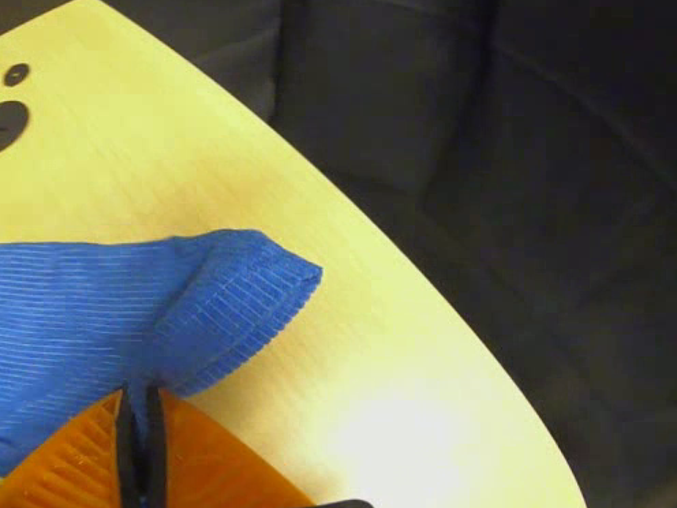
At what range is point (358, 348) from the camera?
0.188m

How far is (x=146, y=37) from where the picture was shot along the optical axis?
0.274 meters

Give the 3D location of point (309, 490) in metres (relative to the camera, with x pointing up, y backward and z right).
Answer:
(-0.107, -0.157, 0.000)

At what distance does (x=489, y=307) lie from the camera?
0.706 metres

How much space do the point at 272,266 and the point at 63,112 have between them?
0.630 ft

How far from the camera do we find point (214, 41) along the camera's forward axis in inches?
18.60

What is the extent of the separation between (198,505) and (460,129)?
1.847 ft

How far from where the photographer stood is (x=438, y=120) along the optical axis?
557 millimetres

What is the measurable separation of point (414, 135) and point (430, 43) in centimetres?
15.9

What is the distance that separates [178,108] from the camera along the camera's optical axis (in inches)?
9.42

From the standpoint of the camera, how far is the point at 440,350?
0.632 ft

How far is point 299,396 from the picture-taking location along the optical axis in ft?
0.572

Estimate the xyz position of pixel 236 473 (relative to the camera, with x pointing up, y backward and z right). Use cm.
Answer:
(-6.0, -9.3, -1.8)

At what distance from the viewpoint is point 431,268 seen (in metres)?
0.732

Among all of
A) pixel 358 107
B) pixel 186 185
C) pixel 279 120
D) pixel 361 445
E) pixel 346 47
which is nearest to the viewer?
pixel 361 445

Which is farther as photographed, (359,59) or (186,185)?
(359,59)

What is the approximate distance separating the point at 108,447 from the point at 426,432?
0.131 metres

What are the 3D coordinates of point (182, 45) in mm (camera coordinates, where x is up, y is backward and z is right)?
(281, -443, -163)

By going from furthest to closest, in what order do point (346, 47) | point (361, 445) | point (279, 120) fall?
point (279, 120) → point (346, 47) → point (361, 445)

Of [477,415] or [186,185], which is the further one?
[186,185]

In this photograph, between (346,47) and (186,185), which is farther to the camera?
(346,47)

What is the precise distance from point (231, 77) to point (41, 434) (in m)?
0.554

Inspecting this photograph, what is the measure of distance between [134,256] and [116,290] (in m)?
0.021
